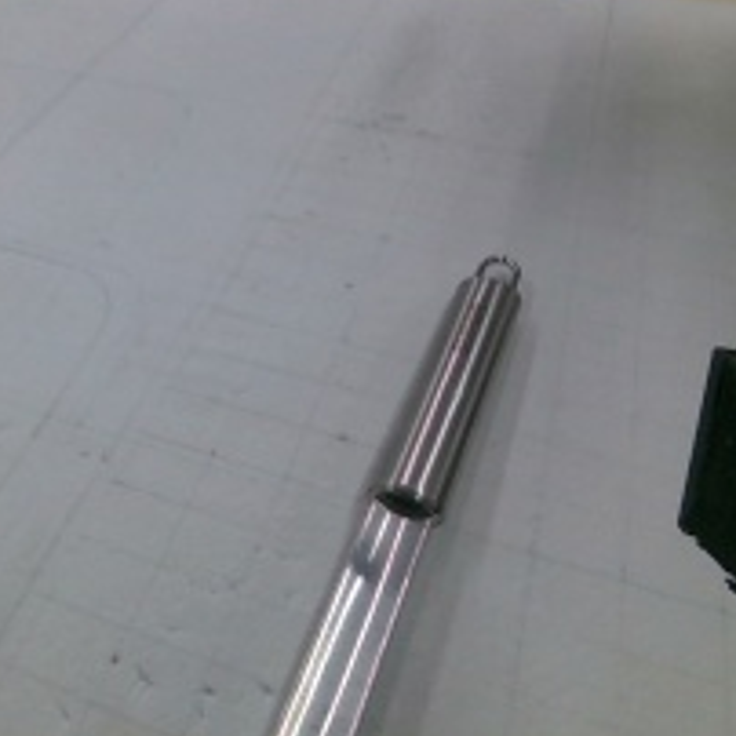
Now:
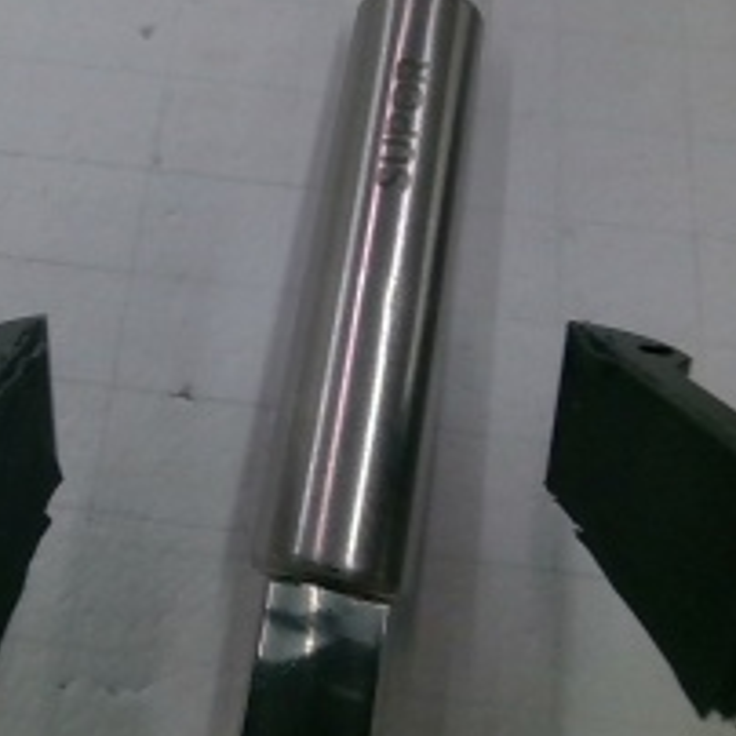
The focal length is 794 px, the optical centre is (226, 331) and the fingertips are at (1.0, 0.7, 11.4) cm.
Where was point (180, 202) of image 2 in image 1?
[354, 357]
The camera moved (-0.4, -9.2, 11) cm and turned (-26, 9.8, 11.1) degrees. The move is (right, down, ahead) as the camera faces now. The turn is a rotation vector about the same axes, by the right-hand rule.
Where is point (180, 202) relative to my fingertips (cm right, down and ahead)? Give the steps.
In image 1: (354, 357)
Lens distortion: small
Without the rotation = (354, 357) rotated by (26, -9.8, -11.1) degrees = (187, -36)
Parallax in y = -36 - 202 = -238 px
Pixels from centre = -36 - 331 = -367 px
Depth = (focal length × move down - pixels from centre × move ahead) / parallax = (794 × (-9.2) - (-367) × 11) / (-238) = (-7304.8 - (-4037)) / (-238) = -3267.8 / (-238) = 13.7 cm
Right of the camera = (x - centre x) × depth / focal length = (180 - 226) × 13.7 / 794 = -0.8 cm
Down from the camera = (y - centre y) × depth / focal length = (202 - 331) × 13.7 / 794 = -2.2 cm
Offset = (right, down, depth) - fingertips = (-0.8, -2.2, 13.7) - (1.0, 0.7, 11.4) = (-1.8, -2.9, 2.3) cm
Between the fingers? no
